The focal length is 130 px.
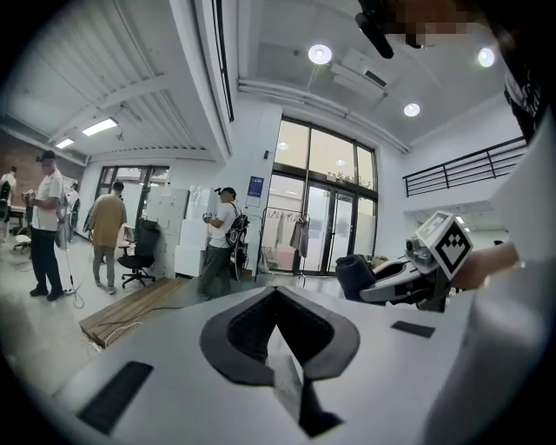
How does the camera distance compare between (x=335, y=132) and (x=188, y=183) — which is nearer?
(x=188, y=183)

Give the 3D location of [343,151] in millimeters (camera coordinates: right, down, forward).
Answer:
(2135, -2191, 3463)

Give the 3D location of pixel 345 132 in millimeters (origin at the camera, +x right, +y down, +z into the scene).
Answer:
(2252, -2858, 3362)

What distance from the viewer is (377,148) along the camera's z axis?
11.514 ft

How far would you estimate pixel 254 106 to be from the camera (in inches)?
110.99

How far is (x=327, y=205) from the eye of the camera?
3.274 meters

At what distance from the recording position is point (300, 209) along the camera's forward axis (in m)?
3.147

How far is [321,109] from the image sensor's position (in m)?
2.951

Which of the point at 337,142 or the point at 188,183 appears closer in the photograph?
the point at 188,183

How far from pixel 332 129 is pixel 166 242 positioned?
5.201m

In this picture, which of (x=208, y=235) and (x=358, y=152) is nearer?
(x=208, y=235)

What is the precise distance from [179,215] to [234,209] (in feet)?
4.186

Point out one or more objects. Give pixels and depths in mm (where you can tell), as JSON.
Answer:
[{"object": "cloth", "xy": [355, 275], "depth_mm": 176}, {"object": "point", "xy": [276, 293]}]

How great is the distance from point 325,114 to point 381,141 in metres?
2.352

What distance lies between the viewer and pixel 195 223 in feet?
6.911

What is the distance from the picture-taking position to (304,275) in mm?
3084

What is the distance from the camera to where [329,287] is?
2513mm

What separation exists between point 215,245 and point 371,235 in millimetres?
4183
